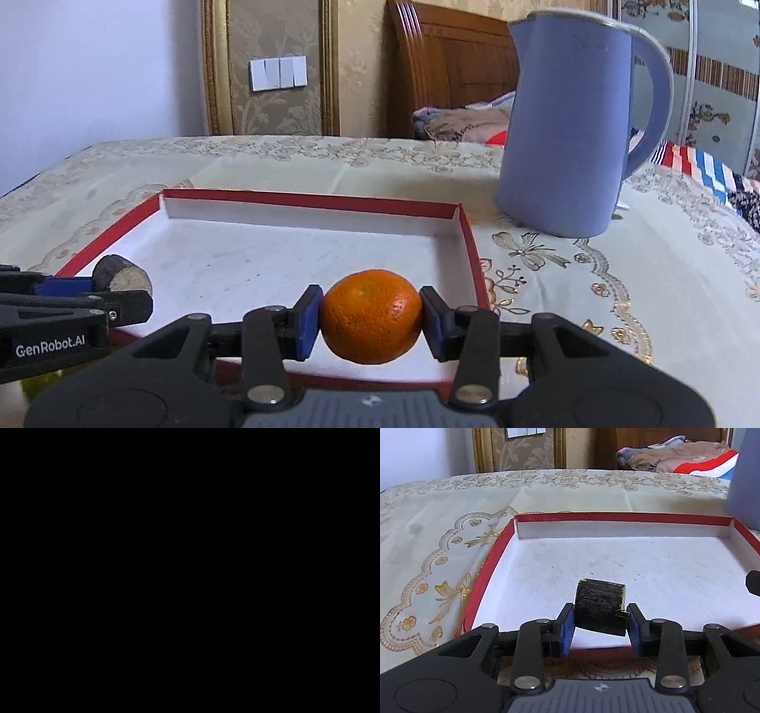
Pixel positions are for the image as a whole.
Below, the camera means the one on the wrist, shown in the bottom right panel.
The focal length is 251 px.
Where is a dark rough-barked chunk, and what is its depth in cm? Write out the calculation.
Location: (600, 608)
Opposite edges: (597, 632), (605, 581)
Size in the image = sqrt((605 - 597)**2 + (632 - 581)**2) = 52 px
Physical size ~ 3.1 cm
Depth = focal length * physical size / size in the image = 251 * 3.1 / 52 = 15.0 cm
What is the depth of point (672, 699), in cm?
5.3
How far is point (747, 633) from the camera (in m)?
0.179
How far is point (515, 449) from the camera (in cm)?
86.0
